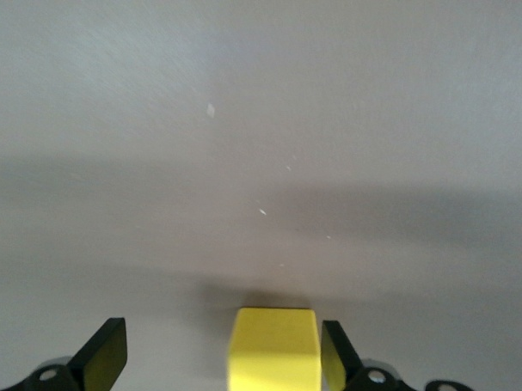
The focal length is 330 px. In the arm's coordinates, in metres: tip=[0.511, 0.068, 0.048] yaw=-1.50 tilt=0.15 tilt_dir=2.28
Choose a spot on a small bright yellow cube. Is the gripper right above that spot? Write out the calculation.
Small bright yellow cube: at (274, 356)
Going straight down, the gripper lands at: (241, 283)
Offset right in the image ≈ 0.024 m
Offset up in the image ≈ -0.017 m
Image right, in the arm's axes = (cos(yaw), sin(yaw)) = (cos(-1.50), sin(-1.50)) = (0.071, -0.997)
Image up, in the arm's axes = (-sin(yaw), cos(yaw)) = (0.997, 0.071)
Move = offset right × image right + offset up × image up = 0.024 × (0.071, -0.997) + (-0.017) × (0.997, 0.071) = (-0.015, -0.025) m
Goal = tip + move = (0.511, 0.068) + (-0.015, -0.025) = (0.496, 0.043) m
Length of the move = √((-0.015)² + (-0.025)²) = 0.029 m
Lined up (within 0.02 m)? 0.029 ≥ 0.02, so no
